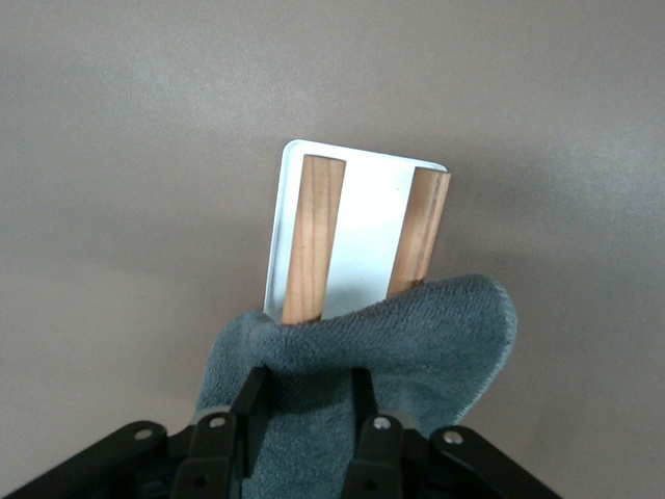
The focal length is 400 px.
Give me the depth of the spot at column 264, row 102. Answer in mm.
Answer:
255 millimeters
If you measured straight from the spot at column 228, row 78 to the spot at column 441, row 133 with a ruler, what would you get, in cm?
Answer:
13.9 centimeters
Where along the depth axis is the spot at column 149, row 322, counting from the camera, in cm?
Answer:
30.3 centimeters
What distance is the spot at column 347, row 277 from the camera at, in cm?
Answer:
27.7 centimeters
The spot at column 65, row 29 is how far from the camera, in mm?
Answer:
249 millimeters
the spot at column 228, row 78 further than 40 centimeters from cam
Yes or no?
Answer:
no
